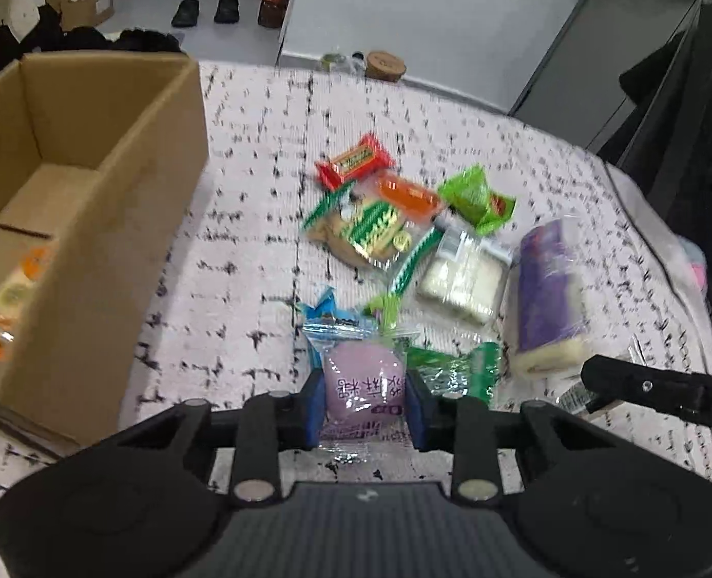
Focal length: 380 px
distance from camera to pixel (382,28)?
1.091 m.

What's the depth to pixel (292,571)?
0.042 m.

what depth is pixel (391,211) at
0.252 m.

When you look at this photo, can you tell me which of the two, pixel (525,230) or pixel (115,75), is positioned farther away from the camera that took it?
Pixel (525,230).

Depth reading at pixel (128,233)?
0.143 m.

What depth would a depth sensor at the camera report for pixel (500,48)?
1.136 m.

